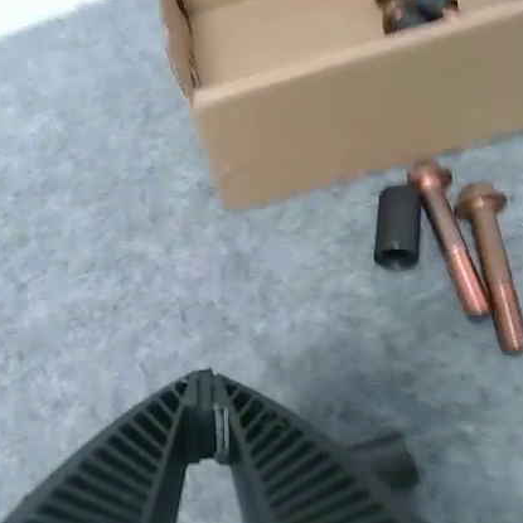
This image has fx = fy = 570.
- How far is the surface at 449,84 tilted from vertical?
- 1°.
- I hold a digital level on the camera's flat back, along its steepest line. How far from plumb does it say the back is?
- 53°.
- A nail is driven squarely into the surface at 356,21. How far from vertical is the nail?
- 0°.
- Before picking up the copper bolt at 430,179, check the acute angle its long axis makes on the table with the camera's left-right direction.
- 79°.
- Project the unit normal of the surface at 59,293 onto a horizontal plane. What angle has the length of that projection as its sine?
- 0°.
